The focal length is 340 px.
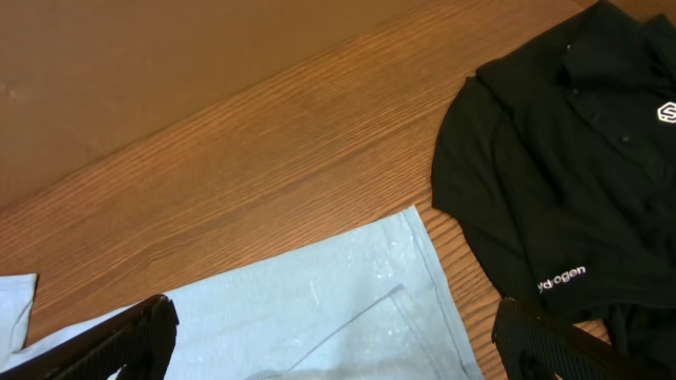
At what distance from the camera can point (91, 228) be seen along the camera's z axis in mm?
405

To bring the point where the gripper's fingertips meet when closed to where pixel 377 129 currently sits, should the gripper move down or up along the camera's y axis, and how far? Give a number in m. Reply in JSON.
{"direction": "up", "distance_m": 0.108}

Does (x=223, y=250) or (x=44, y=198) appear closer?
(x=223, y=250)

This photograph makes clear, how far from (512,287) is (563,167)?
136 millimetres

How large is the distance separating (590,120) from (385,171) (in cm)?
23.7

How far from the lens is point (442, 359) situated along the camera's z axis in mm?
308

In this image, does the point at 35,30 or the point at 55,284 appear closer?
the point at 35,30

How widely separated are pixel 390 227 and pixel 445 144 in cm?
11.9

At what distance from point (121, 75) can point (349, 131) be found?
0.264 m

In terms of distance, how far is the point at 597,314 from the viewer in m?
0.291

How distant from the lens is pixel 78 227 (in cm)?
40.8

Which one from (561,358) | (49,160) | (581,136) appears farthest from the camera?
(49,160)

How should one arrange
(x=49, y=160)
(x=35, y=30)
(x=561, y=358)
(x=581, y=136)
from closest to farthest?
(x=561, y=358) → (x=35, y=30) → (x=581, y=136) → (x=49, y=160)

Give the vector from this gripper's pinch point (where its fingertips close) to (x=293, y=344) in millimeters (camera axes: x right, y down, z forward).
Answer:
(-40, 114, 232)

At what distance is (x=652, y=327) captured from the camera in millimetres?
282

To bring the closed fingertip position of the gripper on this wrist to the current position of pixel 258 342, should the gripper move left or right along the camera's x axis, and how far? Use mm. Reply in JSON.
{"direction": "left", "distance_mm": 74}

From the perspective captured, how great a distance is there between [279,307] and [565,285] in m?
0.266

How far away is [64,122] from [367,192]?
353 millimetres

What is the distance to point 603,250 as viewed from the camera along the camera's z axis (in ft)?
1.003

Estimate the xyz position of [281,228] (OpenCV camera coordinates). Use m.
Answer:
(-0.059, 0.044, 0.380)

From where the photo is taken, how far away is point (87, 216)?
41.3 cm

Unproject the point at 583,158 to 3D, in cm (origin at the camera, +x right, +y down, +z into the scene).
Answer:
(26.5, -3.2, 36.2)

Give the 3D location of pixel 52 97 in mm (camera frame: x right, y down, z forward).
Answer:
(-298, -96, 358)

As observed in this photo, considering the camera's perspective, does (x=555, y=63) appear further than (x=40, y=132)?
Yes

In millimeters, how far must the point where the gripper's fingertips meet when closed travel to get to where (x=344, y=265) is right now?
263

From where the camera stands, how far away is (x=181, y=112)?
455 mm

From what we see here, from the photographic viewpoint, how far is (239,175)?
16.34 inches
